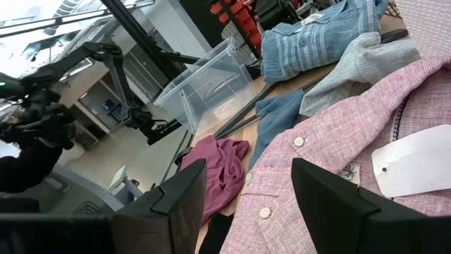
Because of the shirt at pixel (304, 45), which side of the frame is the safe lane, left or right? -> Left.
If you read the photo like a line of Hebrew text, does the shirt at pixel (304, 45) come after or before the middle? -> Before.
